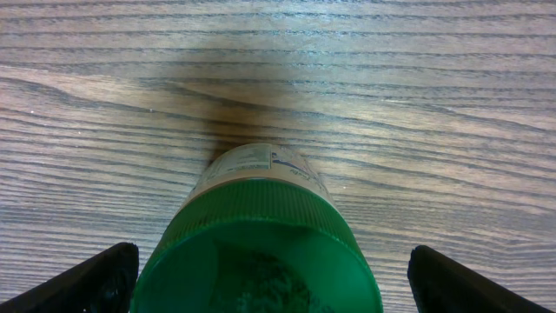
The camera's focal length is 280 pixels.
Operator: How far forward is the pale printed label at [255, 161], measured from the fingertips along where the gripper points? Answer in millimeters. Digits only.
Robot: 29
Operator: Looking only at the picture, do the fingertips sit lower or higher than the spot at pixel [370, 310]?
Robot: higher
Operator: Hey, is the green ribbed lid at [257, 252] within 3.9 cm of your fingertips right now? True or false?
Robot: true
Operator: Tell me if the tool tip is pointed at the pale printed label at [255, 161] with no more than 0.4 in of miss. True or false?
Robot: false
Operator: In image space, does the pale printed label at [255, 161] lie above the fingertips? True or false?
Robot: true
